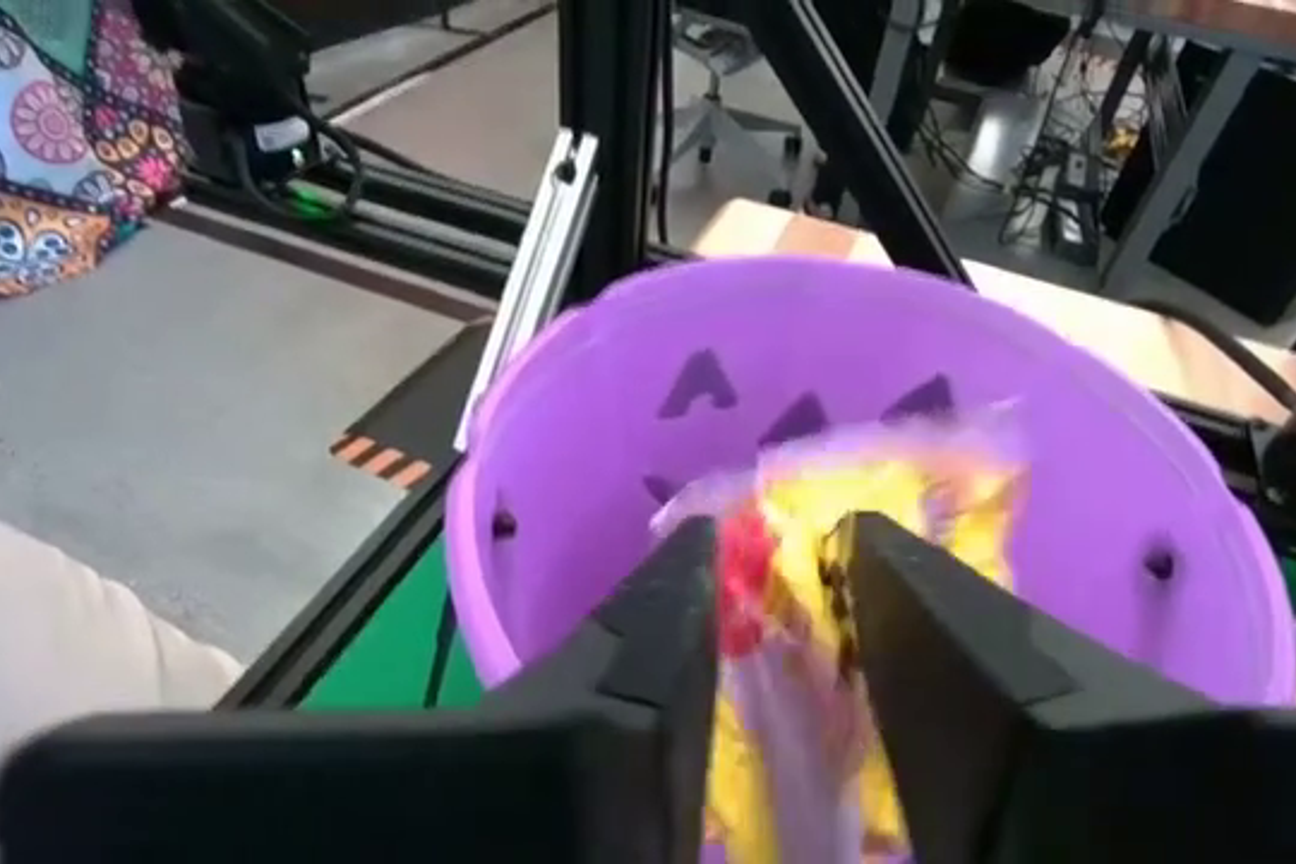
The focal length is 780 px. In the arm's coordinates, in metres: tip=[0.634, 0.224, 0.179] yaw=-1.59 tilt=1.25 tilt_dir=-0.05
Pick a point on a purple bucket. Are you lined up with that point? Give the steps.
Purple bucket: at (723, 356)
Where the gripper would land if it went straight down: (770, 587)
Offset right in the picture ≈ 0.001 m
Offset up in the picture ≈ 0.130 m
Picture right, in the arm's axes = (cos(yaw), sin(yaw)) = (cos(-1.59), sin(-1.59)) = (-0.019, -1.000)
Picture up, in the arm's axes = (-sin(yaw), cos(yaw)) = (1.000, -0.019)
Move = offset right · picture right + offset up · picture up = 0.001 · (-0.019, -1.000) + 0.130 · (1.000, -0.019) = (0.130, -0.003) m
Target = tip + move = (0.634, 0.224) + (0.130, -0.003) = (0.764, 0.221) m
Length of the move = √(0.130² + (-0.003)²) = 0.130 m
Lined up (within 0.02 m)? 0.130 ≥ 0.02, so no
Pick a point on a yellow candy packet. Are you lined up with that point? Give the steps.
Yellow candy packet: at (783, 728)
Where the gripper would land if it went straight down: (770, 587)
Offset right in the picture ≈ 0.003 m
Offset up in the picture ≈ -0.014 m
Picture right, in the arm's axes = (cos(yaw), sin(yaw)) = (cos(-1.59), sin(-1.59)) = (-0.019, -1.000)
Picture up, in the arm's axes = (-sin(yaw), cos(yaw)) = (1.000, -0.019)
Move = offset right · picture right + offset up · picture up = 0.003 · (-0.019, -1.000) + (-0.014) · (1.000, -0.019) = (-0.014, -0.003) m
Target = tip + move = (0.634, 0.224) + (-0.014, -0.003) = (0.620, 0.221) m
Length of the move = √((-0.014)² + (-0.003)²) = 0.014 m
Lined up (within 0.02 m)? 0.014 < 0.02, so yes
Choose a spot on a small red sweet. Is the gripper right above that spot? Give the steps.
Small red sweet: at (745, 541)
Where the gripper would land if it went straight down: (770, 587)
Offset right in the picture ≈ -0.003 m
Offset up in the picture ≈ 0.008 m
Picture right, in the arm's axes = (cos(yaw), sin(yaw)) = (cos(-1.59), sin(-1.59)) = (-0.019, -1.000)
Picture up, in the arm's axes = (-sin(yaw), cos(yaw)) = (1.000, -0.019)
Move = offset right · picture right + offset up · picture up = -0.003 · (-0.019, -1.000) + 0.008 · (1.000, -0.019) = (0.008, 0.003) m
Target = tip + move = (0.634, 0.224) + (0.008, 0.003) = (0.642, 0.227) m
Length of the move = √(0.008² + 0.003²) = 0.009 m
Lined up (within 0.02 m)? 0.009 < 0.02, so yes
